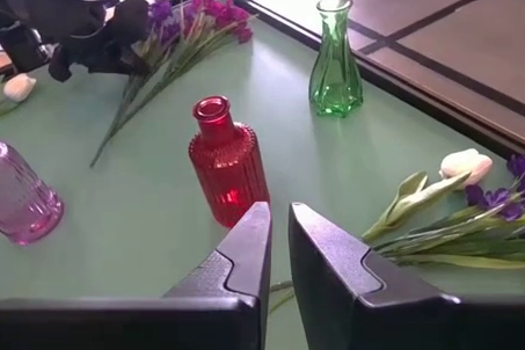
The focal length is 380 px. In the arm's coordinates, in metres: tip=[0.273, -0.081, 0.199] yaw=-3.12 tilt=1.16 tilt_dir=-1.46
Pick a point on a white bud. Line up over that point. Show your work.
White bud: pixel (462, 161)
Spot straight below the gripper: below the image
Gap right in the image ~ 0.152 m
Gap up in the image ~ 0.177 m
Image right, in the arm's axes = (cos(yaw), sin(yaw)) = (cos(-3.12), sin(-3.12)) = (-1.000, -0.022)
Image up, in the arm's axes = (-sin(yaw), cos(yaw)) = (0.022, -1.000)
Move = gap right * image right + gap up * image up = 0.152 * (-1.000, -0.022) + 0.177 * (0.022, -1.000) = (-0.148, -0.180) m
Target = tip + move = (0.273, -0.081) + (-0.148, -0.180) = (0.125, -0.261) m
Distance to move = sqrt((-0.148)**2 + (-0.180)**2) = 0.233 m
Already lined up (within 0.02 m)? 0.233 >= 0.02, so no
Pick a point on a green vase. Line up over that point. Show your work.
Green vase: pixel (336, 87)
Spot straight below the gripper: below the image
Gap right in the image ~ 0.058 m
Gap up in the image ~ 0.306 m
Image right, in the arm's axes = (cos(yaw), sin(yaw)) = (cos(-3.12), sin(-3.12)) = (-1.000, -0.022)
Image up, in the arm's axes = (-sin(yaw), cos(yaw)) = (0.022, -1.000)
Move = gap right * image right + gap up * image up = 0.058 * (-1.000, -0.022) + 0.306 * (0.022, -1.000) = (-0.051, -0.307) m
Target = tip + move = (0.273, -0.081) + (-0.051, -0.307) = (0.222, -0.388) m
Distance to move = sqrt((-0.051)**2 + (-0.307)**2) = 0.311 m
Already lined up (within 0.02 m)? 0.311 >= 0.02, so no
